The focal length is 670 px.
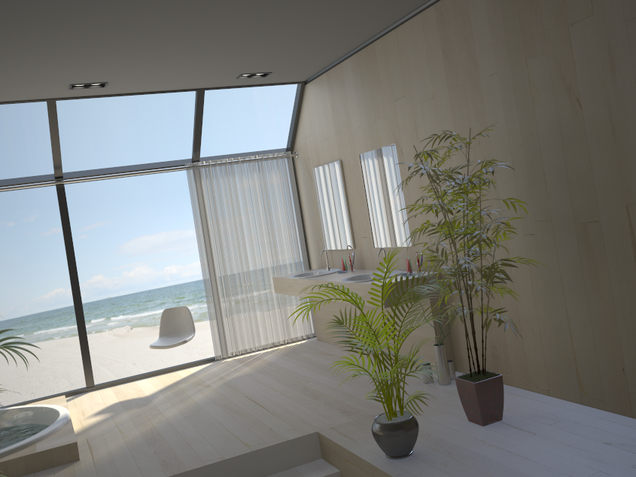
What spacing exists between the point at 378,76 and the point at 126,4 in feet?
7.72

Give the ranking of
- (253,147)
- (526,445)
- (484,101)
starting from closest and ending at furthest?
(526,445)
(484,101)
(253,147)

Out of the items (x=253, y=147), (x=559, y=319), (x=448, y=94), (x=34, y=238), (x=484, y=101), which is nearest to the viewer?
(x=559, y=319)

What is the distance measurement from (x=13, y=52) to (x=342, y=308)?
12.2 ft

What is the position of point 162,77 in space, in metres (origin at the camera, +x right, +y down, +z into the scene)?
(-1.36, -1.40, 5.73)

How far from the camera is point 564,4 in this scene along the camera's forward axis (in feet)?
11.8

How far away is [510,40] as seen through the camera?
4039 millimetres

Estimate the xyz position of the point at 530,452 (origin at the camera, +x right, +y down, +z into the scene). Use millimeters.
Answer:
(1081, 1088, 3454)

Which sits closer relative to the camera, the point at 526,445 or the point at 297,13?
the point at 526,445

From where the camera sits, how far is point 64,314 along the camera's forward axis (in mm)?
16121

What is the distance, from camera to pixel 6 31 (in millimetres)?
3974

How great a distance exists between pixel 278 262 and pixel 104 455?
10.4 ft

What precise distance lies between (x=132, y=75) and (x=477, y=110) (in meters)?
2.88

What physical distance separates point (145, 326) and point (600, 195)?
14604 mm

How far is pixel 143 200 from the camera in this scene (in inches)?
661

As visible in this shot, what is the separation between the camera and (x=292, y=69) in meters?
6.23

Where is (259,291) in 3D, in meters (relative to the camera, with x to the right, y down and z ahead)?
(-0.63, 0.57, 7.18)

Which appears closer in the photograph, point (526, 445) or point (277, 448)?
point (526, 445)

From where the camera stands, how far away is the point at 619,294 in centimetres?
362

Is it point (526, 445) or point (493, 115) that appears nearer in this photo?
point (526, 445)

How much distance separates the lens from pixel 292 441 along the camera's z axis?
4238mm

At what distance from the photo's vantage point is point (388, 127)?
5521 mm

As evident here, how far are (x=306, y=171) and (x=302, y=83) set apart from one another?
3.13ft
